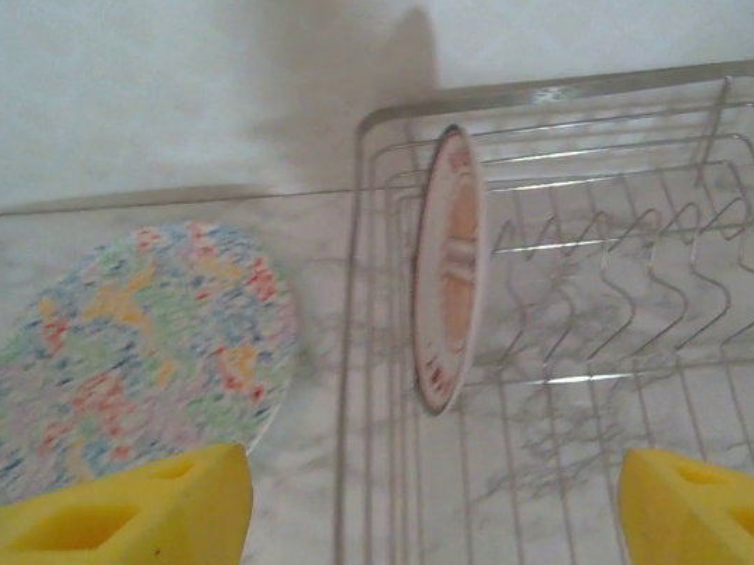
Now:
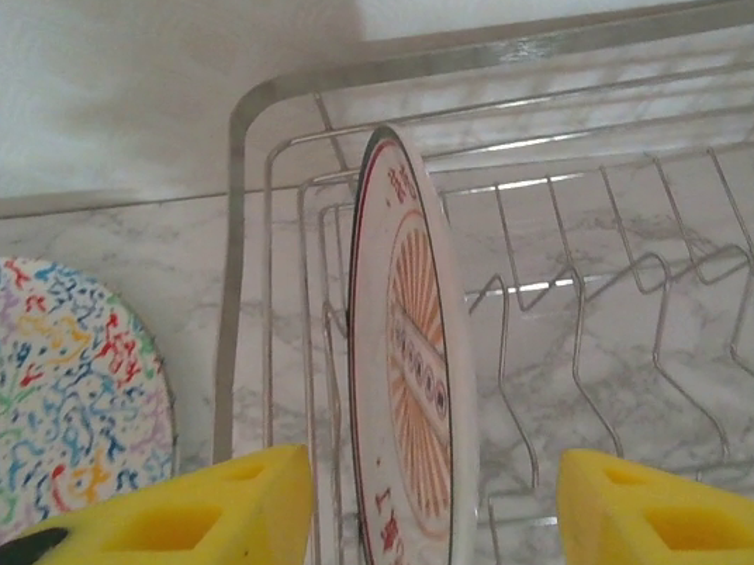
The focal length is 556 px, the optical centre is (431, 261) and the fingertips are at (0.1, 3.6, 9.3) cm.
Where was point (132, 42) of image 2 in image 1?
[305, 85]
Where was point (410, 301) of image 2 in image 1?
[458, 229]
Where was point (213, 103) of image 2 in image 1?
[340, 126]
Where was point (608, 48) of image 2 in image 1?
[584, 98]
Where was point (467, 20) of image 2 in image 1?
[497, 79]
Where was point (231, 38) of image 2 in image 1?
[361, 85]
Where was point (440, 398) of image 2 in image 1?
[471, 262]
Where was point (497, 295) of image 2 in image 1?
[510, 253]
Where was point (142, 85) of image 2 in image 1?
[303, 112]
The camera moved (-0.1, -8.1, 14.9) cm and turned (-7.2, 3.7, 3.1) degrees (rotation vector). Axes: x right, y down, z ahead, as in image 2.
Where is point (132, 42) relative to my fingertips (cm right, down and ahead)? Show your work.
Match in image 1: (305, 85)
Lens distortion: small
With the camera's turn undone = (305, 85) rotated by (7.2, -3.7, -3.1) degrees = (247, 9)
Disparity in x = 247 - 132 = 115 px
Pixels from centre = 247 - 431 = -184 px
Depth = (focal length * move right - pixels from centre * move ahead) / disparity = (556 * (-0.1) - (-184) * 14.9) / 115 = (-55.6 - (-2741.6)) / 115 = 2686 / 115 = 23.4 cm
Right of the camera ≈ -12.8 cm
Down from the camera ≈ -9.3 cm
From the fingertips = (right, down, depth) - fingertips = (-12.8, -9.3, 23.4) - (0.1, 3.6, 9.3) = (-12.9, -12.9, 14.1) cm
Is that point where the fingertips would close? no
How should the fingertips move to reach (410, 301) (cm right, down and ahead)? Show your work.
Match in image 1: (458, 229)
Lens distortion: small
With the camera's turn undone = (458, 229) rotated by (7.2, -3.7, -3.1) degrees = (418, 158)
Disparity in y = 158 - 301 = -143 px
Pixels from centre = 158 - 261 = -103 px
Depth = (focal length * move down - pixels from centre * move ahead) / disparity = (556 * (-8.1) - (-103) * 14.9) / (-143) = (-4503.6 - (-1534.7)) / (-143) = -2968.9 / (-143) = 20.8 cm
Right of the camera = (x - centre x) * depth / focal length = (410 - 431) * 20.8 / 556 = -0.8 cm
Down from the camera = (y - centre y) * depth / focal length = (301 - 261) * 20.8 / 556 = 1.5 cm
From the fingertips = (right, down, depth) - fingertips = (-0.8, 1.5, 20.8) - (0.1, 3.6, 9.3) = (-0.9, -2.1, 11.5) cm
Is that point where the fingertips would close? no
